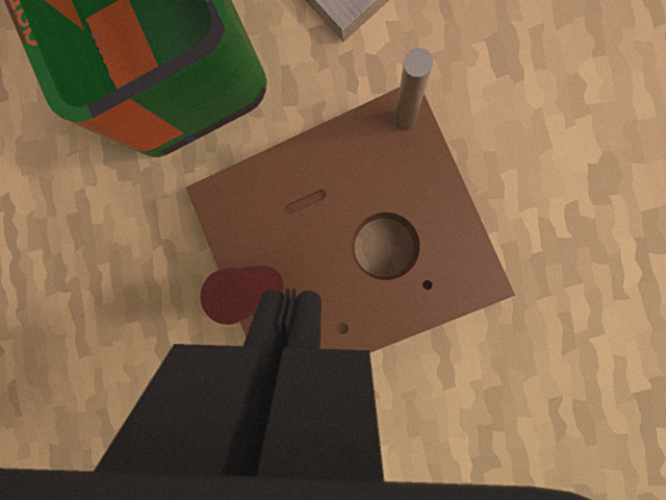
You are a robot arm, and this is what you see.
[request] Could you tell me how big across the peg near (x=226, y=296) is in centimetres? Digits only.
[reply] 2.7
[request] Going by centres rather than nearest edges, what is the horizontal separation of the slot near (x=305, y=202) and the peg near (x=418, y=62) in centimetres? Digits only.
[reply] 7.9
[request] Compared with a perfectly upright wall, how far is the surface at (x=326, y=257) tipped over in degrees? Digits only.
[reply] 90
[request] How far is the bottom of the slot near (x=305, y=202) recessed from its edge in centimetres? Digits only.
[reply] 0.3
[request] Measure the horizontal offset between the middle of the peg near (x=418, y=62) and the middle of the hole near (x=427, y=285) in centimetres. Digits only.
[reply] 10.1
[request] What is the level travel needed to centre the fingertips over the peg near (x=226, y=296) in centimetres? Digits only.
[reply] 4.6
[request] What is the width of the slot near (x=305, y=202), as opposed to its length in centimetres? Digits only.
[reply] 0.7
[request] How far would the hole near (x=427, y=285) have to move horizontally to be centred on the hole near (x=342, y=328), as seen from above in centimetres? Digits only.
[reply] 5.8
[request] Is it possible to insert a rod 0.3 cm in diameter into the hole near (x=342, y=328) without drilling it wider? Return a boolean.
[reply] True
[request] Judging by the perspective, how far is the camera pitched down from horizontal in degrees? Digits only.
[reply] 84
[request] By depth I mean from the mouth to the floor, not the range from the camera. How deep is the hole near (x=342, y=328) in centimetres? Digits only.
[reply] 0.3
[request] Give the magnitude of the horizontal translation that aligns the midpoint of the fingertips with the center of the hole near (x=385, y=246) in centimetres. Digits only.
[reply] 4.0
